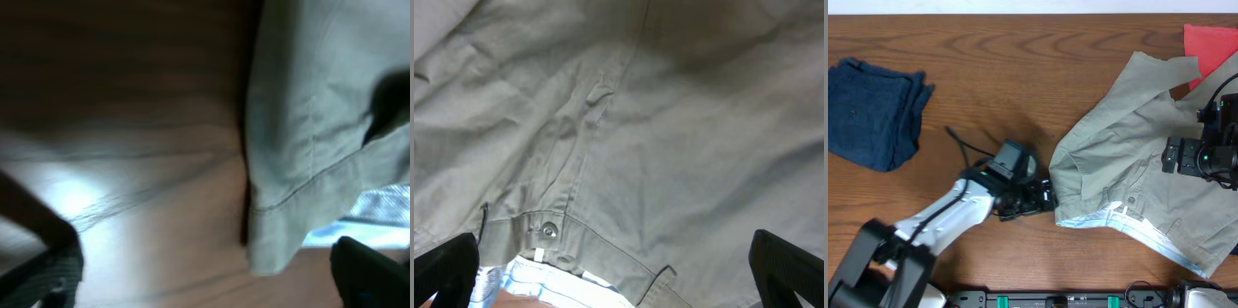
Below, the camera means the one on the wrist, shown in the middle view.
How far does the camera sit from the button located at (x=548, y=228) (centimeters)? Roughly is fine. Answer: approx. 26 centimeters
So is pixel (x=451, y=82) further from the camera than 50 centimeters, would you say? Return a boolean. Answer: false
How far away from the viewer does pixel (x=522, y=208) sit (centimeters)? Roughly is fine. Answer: approx. 26 centimeters
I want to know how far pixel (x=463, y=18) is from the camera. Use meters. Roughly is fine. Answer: approx. 0.24 meters
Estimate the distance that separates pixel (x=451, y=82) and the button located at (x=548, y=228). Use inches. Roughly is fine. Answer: approx. 6 inches
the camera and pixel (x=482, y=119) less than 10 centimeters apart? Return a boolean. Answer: false
